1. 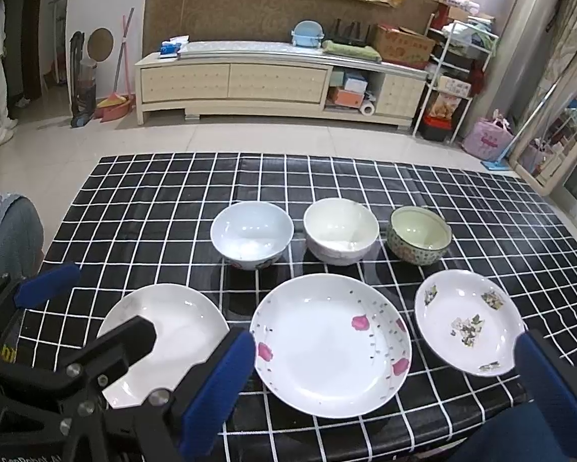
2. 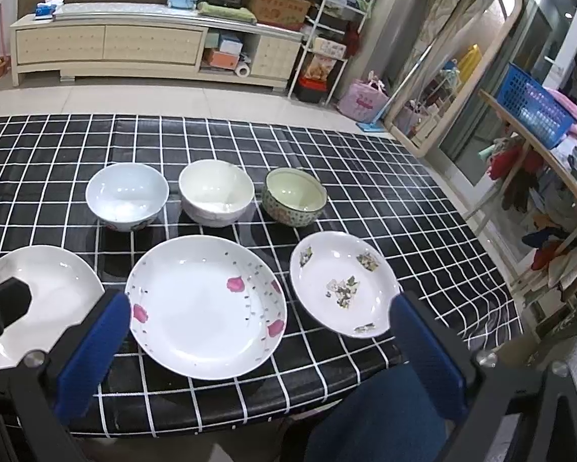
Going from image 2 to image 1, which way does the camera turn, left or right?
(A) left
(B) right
A
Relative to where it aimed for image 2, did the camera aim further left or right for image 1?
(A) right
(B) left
B
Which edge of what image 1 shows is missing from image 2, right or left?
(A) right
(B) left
B
